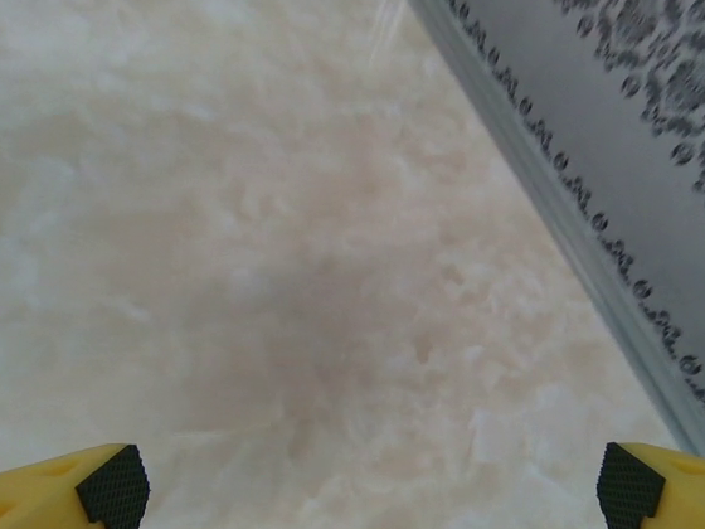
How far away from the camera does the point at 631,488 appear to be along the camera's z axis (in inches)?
3.16

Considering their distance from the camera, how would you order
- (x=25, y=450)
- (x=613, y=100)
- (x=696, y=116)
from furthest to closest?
(x=613, y=100) > (x=696, y=116) > (x=25, y=450)

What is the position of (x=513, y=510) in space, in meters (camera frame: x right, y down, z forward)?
(0.073, 0.111, 0.216)

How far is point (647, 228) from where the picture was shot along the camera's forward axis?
1.094 ft

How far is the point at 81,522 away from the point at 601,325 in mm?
279

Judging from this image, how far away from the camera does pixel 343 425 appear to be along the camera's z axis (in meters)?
0.217

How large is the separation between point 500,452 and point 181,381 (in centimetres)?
14.9

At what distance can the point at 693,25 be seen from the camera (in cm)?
28.7

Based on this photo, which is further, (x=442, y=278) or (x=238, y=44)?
(x=238, y=44)

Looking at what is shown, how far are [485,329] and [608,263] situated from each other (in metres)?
0.152

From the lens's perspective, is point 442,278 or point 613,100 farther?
point 613,100

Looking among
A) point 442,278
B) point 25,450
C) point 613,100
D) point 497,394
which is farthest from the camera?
point 613,100

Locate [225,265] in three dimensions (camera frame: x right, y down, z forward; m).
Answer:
(-0.061, 0.000, 0.241)

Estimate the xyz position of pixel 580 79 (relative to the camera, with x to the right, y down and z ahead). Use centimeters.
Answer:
(17.0, -13.7, 36.3)

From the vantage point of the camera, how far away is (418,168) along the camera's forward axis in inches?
12.03

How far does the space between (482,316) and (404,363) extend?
2.17 inches

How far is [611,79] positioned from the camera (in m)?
0.341

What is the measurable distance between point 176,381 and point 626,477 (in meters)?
0.176

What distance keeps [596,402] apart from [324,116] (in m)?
0.226

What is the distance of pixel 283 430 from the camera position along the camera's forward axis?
0.210 m

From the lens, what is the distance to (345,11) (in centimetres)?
36.2

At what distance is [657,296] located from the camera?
335mm
